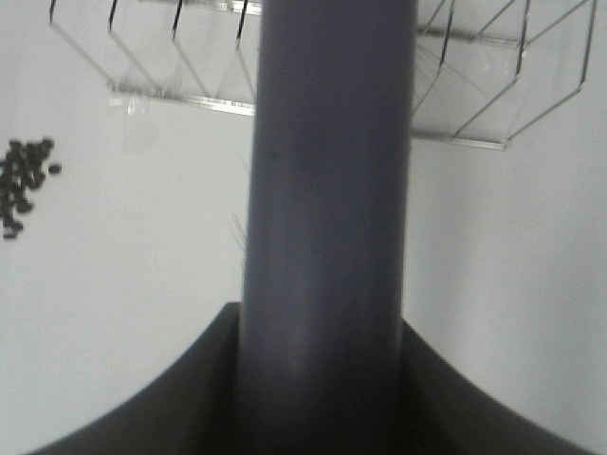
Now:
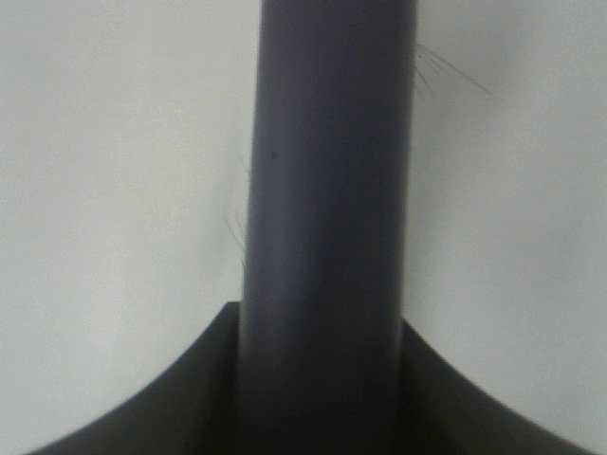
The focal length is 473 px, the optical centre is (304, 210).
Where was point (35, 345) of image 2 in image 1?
[83, 413]
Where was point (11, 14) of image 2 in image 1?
[87, 210]
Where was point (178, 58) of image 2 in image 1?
[178, 229]
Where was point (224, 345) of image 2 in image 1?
on the gripper
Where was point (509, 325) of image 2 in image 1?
hidden
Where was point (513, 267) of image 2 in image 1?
hidden
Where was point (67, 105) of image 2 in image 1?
[114, 259]
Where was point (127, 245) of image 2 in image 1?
[144, 343]
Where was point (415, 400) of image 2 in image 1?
on the gripper
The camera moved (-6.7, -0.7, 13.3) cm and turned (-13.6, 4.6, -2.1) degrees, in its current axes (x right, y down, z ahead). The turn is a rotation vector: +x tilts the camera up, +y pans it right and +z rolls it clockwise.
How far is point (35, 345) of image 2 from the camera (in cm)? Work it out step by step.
Match in image 1: (83, 413)
Lens distortion: small
With the camera's turn undone = (83, 413) rotated by (13.6, -4.6, 2.1) degrees = (47, 287)
Parallax in y = 287 - 345 = -58 px
Pixels from centre = 287 - 210 = 77 px
Depth = (focal length * move down - pixels from centre * move ahead) / parallax = (473 * (-0.7) - 77 * 13.3) / (-58) = (-331.1 - 1024.1) / (-58) = -1355.2 / (-58) = 23.4 cm
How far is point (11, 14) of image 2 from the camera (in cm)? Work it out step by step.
Match in image 1: (87, 210)
Lens distortion: small
With the camera's turn undone = (87, 210) rotated by (13.6, -4.6, 2.1) degrees = (33, 84)
Parallax in y = 84 - 14 = 70 px
Pixels from centre = 84 - 210 = -126 px
Depth = (focal length * move down - pixels from centre * move ahead) / parallax = (473 * (-0.7) - (-126) * 13.3) / 70 = (-331.1 - (-1675.8)) / 70 = 1344.7 / 70 = 19.2 cm
